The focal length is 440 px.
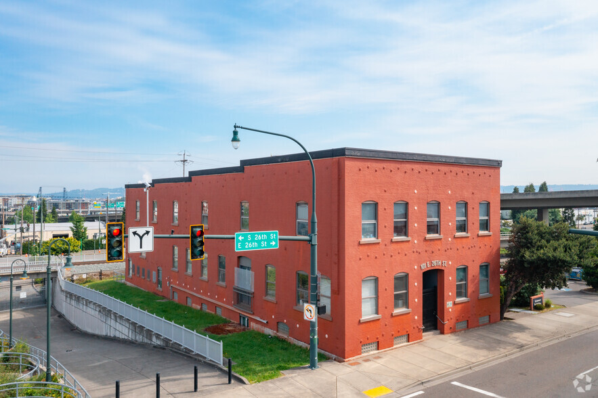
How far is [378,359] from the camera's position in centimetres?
1902

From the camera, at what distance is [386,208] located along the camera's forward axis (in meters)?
20.6

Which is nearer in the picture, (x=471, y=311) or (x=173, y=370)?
(x=173, y=370)

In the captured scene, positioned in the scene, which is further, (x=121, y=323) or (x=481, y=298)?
(x=121, y=323)

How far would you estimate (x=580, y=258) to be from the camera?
2377cm

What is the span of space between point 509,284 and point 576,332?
4.07 m

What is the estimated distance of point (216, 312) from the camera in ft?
95.0

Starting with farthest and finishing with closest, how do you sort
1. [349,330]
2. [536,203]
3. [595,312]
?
[536,203] → [595,312] → [349,330]

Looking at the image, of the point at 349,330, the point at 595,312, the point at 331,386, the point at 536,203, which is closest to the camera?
the point at 331,386

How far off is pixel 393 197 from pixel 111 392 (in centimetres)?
1440

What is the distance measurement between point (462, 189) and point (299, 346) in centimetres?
1206

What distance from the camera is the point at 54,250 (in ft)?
195

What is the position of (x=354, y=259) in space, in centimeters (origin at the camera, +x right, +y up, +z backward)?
(246, -269, -1933)

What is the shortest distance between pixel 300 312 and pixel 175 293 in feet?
54.0

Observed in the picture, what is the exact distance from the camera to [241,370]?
687 inches

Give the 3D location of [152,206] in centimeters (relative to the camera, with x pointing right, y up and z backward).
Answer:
(-1295, -69, -3856)

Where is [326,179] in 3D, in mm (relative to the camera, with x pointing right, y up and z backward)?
(1234, 910, -19844)

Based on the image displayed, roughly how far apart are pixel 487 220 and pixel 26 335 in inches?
1574

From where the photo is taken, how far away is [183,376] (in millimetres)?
17562

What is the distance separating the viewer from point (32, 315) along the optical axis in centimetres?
4881

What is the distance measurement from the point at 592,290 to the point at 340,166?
30567 mm

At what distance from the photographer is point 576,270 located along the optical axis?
44938 millimetres

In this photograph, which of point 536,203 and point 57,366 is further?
point 536,203
